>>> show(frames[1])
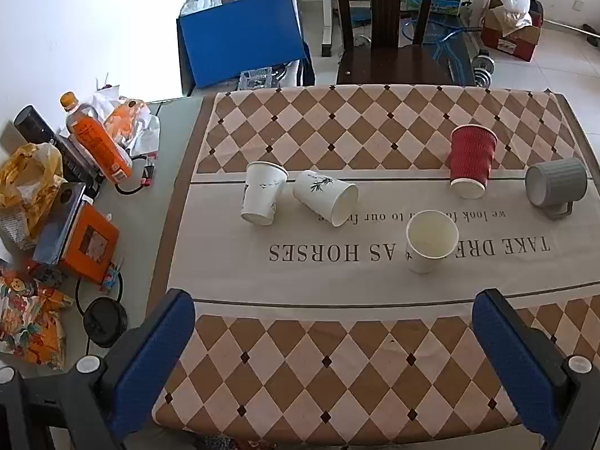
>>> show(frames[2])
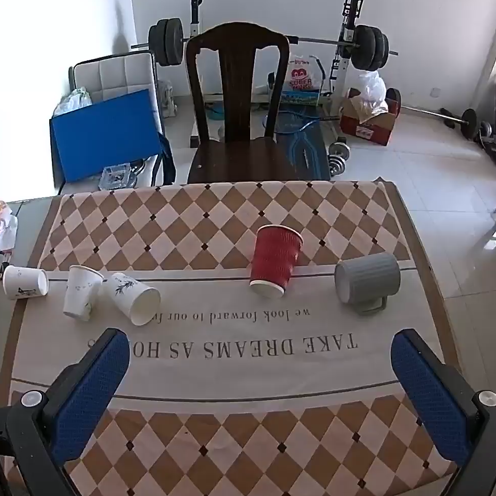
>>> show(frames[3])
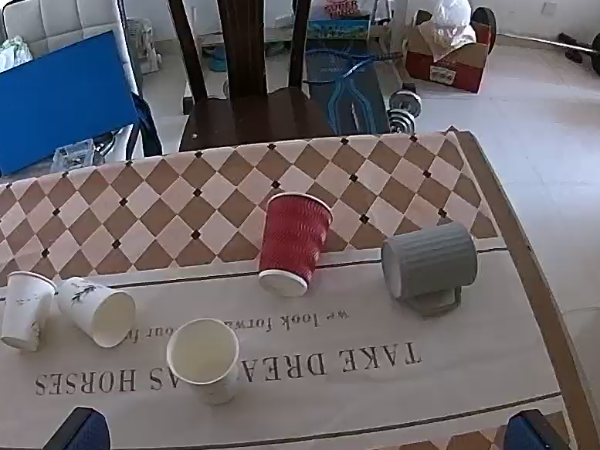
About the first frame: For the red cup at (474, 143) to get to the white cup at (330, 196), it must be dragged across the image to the left.
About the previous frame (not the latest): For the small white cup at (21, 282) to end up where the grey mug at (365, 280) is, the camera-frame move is 65.6 cm to the right, 1.6 cm up and 2.1 cm forward.
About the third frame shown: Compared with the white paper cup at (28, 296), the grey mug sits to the right in the photo.
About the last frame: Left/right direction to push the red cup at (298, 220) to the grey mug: right.
